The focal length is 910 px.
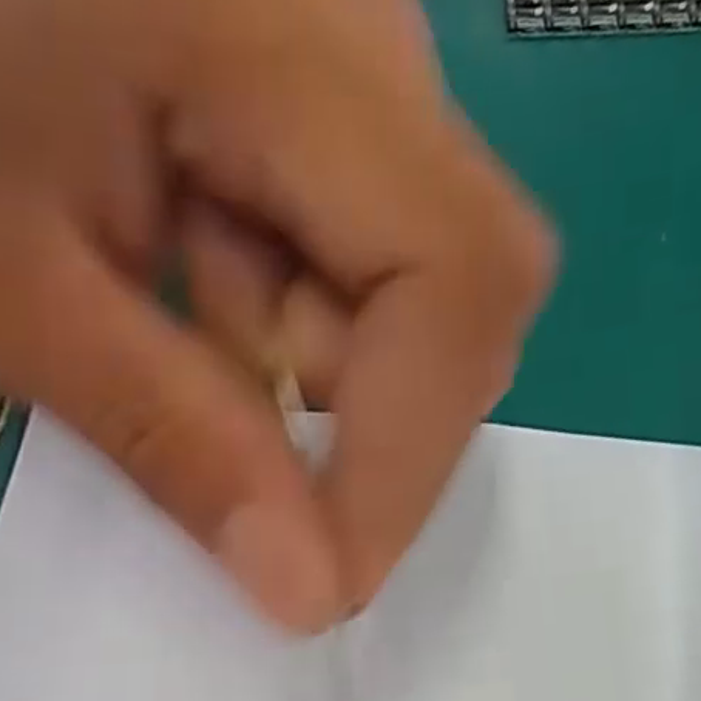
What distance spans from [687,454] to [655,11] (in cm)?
14.9

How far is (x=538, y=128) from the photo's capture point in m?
0.300

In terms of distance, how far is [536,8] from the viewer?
0.274 meters

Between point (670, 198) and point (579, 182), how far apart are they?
3.2 cm

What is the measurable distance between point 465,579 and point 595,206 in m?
0.180

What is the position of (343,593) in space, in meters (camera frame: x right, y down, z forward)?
(-0.001, 0.029, 0.107)

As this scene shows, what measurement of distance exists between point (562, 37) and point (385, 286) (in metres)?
0.205

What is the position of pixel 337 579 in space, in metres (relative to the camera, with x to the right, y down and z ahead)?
(-0.001, 0.027, 0.107)

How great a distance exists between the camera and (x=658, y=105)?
11.33 inches

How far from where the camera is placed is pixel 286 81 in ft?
0.314

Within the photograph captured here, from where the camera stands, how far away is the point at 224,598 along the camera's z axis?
0.185 m

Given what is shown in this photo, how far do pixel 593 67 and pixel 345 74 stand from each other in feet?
0.667

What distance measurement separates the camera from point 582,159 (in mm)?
307

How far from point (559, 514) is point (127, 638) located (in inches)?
3.54

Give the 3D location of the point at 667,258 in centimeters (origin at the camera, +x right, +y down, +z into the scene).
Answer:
(11.7, -3.4, 32.5)

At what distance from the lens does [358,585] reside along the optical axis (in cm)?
10.8

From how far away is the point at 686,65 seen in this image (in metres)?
0.276

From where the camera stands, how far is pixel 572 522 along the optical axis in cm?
18.6
